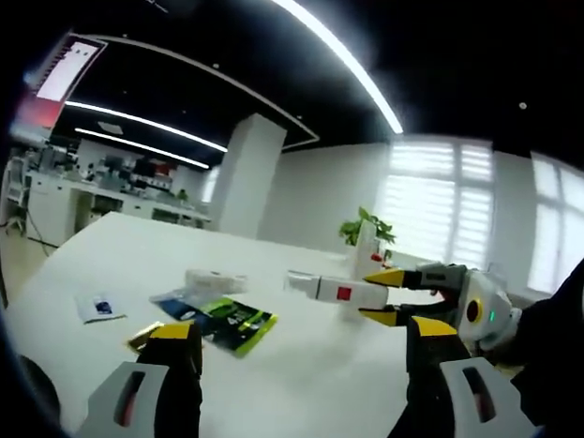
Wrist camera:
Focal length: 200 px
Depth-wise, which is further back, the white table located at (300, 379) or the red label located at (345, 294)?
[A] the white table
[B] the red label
B
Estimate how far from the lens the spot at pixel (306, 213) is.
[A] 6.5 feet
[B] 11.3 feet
B
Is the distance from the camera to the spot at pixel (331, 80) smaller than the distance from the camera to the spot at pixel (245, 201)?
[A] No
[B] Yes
B
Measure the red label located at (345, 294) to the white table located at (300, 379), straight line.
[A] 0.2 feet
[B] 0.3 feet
B
